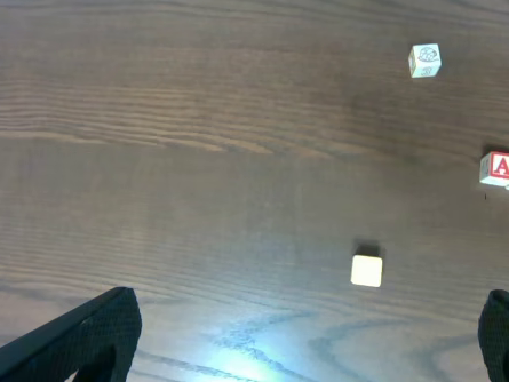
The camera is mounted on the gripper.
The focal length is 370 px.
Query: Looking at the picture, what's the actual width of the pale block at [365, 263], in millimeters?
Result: Just about 30 mm.
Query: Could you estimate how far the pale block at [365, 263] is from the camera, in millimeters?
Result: Close to 395 mm.
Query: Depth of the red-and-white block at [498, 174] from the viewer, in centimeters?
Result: I'd estimate 40.7 cm.
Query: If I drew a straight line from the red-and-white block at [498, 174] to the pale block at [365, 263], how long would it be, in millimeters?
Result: About 176 mm, straight-line.
